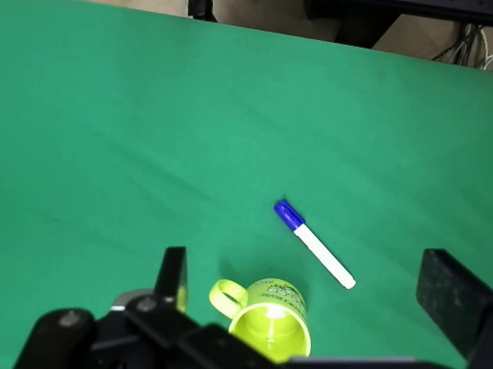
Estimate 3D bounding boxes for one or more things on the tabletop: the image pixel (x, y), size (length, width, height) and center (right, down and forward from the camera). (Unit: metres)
- blue and white marker: [289, 215]; [0.131, 0.018, 0.019]; [0.081, 0.070, 0.511] m

